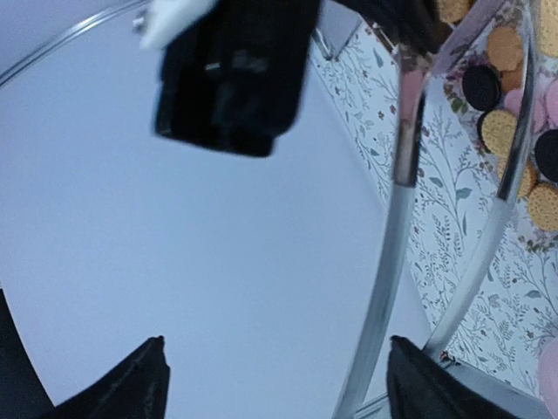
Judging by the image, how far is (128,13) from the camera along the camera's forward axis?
644mm

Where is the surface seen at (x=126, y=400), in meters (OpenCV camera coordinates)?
(-0.042, 0.054, 0.064)

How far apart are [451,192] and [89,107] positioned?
30.46 inches

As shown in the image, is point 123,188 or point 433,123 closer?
point 433,123

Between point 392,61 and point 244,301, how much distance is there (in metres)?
0.501

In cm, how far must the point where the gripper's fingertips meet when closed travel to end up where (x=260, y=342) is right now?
52.5

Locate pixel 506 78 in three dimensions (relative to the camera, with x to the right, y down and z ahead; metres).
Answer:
(0.208, -0.115, 0.197)

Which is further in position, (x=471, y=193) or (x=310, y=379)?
(x=310, y=379)

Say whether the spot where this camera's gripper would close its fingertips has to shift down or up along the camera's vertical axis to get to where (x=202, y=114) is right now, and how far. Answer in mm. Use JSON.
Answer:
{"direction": "up", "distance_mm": 69}

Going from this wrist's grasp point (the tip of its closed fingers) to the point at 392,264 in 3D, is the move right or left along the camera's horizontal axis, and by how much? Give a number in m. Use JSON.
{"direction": "right", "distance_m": 0.044}

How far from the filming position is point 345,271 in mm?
591

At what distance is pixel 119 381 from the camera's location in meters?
0.062

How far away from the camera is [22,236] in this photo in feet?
1.818

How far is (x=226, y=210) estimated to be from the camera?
1.949ft

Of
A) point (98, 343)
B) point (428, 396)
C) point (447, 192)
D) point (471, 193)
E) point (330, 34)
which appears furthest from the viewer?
point (98, 343)

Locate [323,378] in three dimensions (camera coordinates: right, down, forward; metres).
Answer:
(0.100, 0.370, 0.560)

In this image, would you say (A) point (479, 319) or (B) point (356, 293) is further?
(B) point (356, 293)

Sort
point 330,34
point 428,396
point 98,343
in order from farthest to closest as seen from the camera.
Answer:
point 98,343
point 330,34
point 428,396

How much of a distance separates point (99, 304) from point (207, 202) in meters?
0.337

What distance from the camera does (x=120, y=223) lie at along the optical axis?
578 mm

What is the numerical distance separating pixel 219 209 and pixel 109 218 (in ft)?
0.816

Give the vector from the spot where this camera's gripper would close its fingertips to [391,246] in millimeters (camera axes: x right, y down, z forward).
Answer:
(44, -36, 15)

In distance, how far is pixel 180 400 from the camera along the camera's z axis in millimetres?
537

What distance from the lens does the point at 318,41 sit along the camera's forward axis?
0.517 metres

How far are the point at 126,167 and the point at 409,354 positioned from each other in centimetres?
64.7

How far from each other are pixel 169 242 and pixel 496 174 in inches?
22.42

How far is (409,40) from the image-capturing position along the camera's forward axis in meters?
0.110
